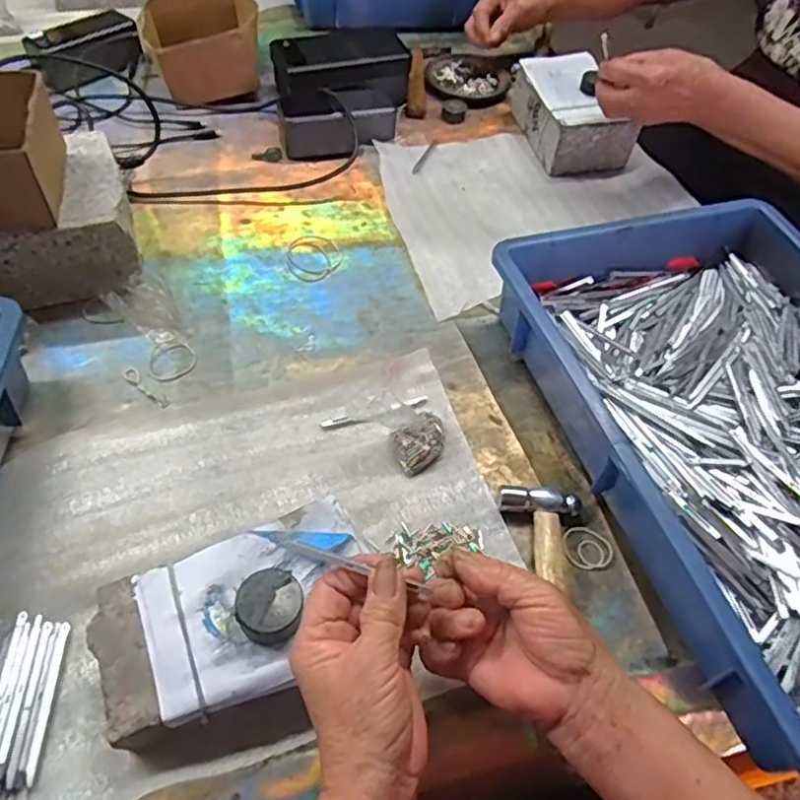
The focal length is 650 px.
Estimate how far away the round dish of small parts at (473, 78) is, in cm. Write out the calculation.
Opposite edges: (424, 70), (509, 88)
Real size: about 11.9 cm
Size in pixels = sqrt((509 - 424)^2 + (88 - 70)^2) = 87 px
Distance = focal length * real size / size in pixels = 650 * 11.9 / 87 = 88.9 cm
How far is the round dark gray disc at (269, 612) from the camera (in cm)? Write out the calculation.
Opposite edges: (269, 567), (269, 646)
Real size: about 4.7 cm
Size in pixels = 646 - 567 = 79 px
Distance = focal length * real size / size in pixels = 650 * 4.7 / 79 = 38.7 cm
